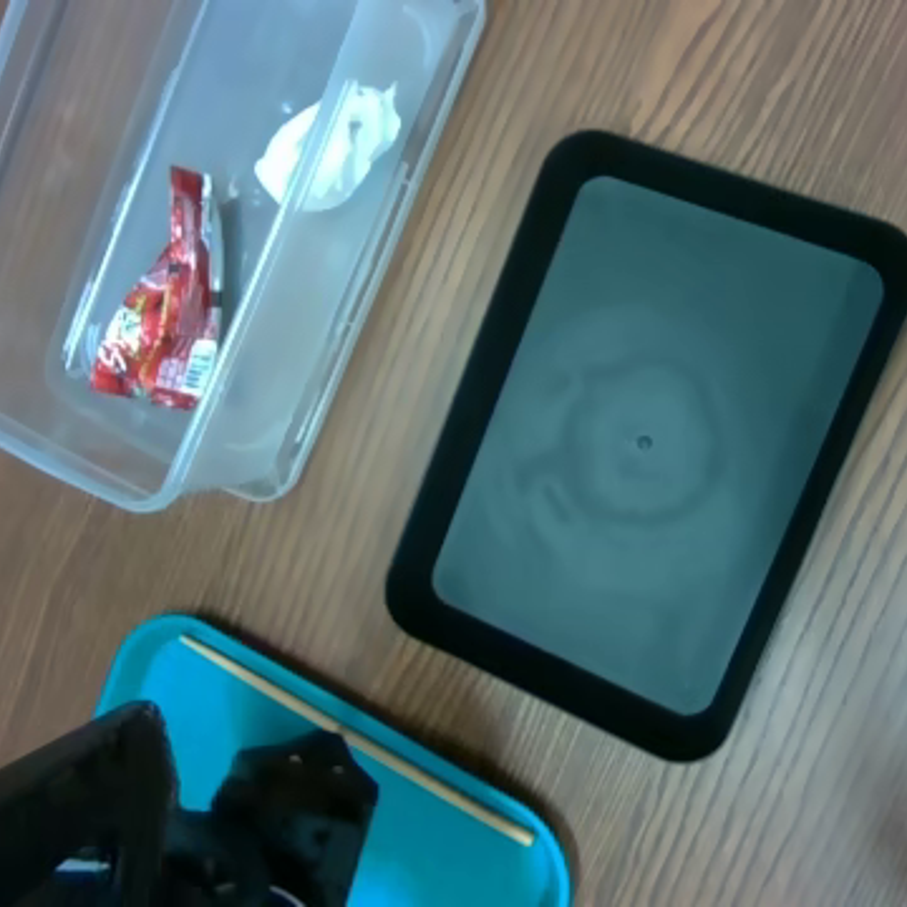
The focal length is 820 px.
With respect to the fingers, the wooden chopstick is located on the left.
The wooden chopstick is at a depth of 44.3 cm.
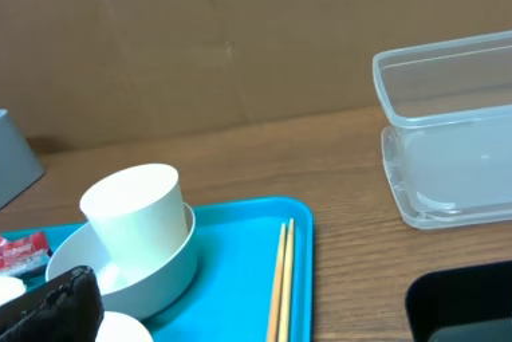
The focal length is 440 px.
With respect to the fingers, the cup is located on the left.
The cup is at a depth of 34.2 cm.
